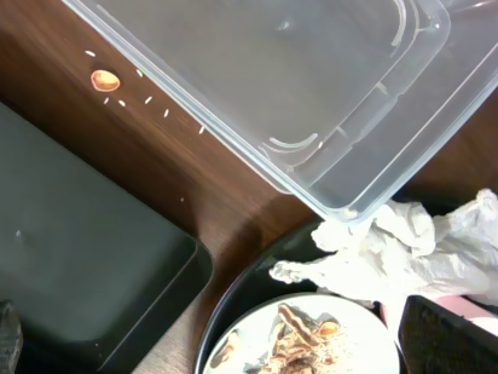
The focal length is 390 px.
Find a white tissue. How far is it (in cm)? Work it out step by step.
Location: (407, 253)
Endpoints: (395, 298), (398, 203)
Size in pixels = sqrt((398 - 395)^2 + (298 - 203)^2) = 95 px
Actual size: about 7.7 cm
Depth = focal length * actual size / size in pixels = 390 * 7.7 / 95 = 31.6 cm
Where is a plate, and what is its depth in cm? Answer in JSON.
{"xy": [370, 370], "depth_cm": 36.7}
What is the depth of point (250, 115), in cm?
31.2
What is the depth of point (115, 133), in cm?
30.8
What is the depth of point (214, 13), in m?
0.292
